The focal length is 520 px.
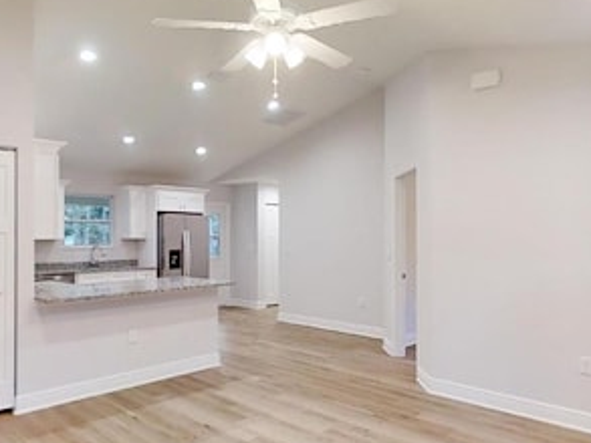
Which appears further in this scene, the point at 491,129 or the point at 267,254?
the point at 267,254

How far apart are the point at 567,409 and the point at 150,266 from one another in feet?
20.0

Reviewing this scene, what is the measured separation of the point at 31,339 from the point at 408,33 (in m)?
3.73

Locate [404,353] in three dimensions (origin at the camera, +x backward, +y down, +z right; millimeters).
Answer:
(-5926, 1495, 1204)

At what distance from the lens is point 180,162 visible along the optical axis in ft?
27.0

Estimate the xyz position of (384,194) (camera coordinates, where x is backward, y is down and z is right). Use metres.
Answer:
(-6.36, -0.32, 1.04)

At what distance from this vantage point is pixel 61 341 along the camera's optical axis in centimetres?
394

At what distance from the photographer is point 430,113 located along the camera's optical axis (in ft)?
14.9

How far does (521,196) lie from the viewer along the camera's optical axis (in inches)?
160

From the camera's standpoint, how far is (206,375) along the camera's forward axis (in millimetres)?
4828

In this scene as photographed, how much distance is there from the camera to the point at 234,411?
389 centimetres

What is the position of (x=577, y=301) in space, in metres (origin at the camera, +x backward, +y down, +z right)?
(-3.81, 0.57, 1.97)

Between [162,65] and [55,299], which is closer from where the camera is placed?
[55,299]

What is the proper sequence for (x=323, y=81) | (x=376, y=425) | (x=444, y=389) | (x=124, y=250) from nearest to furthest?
1. (x=376, y=425)
2. (x=444, y=389)
3. (x=323, y=81)
4. (x=124, y=250)

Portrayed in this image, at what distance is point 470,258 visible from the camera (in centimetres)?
428

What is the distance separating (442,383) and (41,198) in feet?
15.3

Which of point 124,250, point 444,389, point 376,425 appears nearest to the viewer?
point 376,425

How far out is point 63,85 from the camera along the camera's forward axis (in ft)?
17.2

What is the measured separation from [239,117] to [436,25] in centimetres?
341

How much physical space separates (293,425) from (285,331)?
355 cm

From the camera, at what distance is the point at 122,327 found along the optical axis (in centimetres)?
436

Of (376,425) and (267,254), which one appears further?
(267,254)

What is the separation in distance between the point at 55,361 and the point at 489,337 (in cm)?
340
